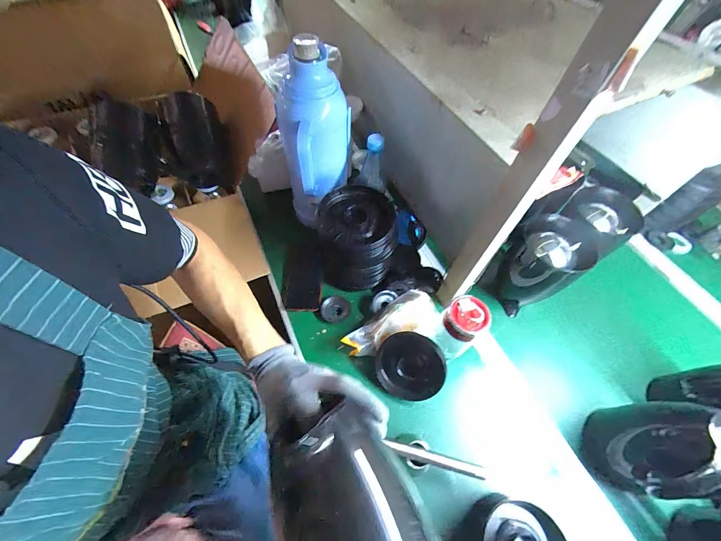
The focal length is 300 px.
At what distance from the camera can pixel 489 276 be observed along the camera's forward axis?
67.8 centimetres

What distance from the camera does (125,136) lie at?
2.251 feet

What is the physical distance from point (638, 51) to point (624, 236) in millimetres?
444

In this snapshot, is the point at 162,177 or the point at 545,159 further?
the point at 162,177

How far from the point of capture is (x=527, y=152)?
0.360m

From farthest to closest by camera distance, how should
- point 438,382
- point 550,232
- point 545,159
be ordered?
point 550,232, point 438,382, point 545,159

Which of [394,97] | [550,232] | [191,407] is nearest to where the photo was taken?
[191,407]

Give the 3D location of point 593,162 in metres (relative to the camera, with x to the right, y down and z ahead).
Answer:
(0.692, -0.320, 0.903)

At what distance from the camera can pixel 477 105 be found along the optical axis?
0.497 metres

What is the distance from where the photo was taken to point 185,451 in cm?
40.1

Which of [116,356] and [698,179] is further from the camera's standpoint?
[698,179]

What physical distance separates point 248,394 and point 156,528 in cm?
19.7

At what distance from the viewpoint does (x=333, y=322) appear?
62.4cm

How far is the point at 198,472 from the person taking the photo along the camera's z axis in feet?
1.307

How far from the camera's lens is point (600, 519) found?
0.472m

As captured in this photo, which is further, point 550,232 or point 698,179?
point 698,179

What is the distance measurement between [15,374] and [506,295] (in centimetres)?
71.2

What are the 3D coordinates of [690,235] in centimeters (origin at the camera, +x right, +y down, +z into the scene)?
(91.7, -9.8, 84.4)

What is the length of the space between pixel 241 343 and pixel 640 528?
2.335ft

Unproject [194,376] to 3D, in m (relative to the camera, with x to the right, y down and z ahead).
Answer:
(-0.262, 0.168, 0.480)

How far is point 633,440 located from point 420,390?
0.328 metres

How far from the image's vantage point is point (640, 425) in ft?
1.543

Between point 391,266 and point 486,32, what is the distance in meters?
0.519
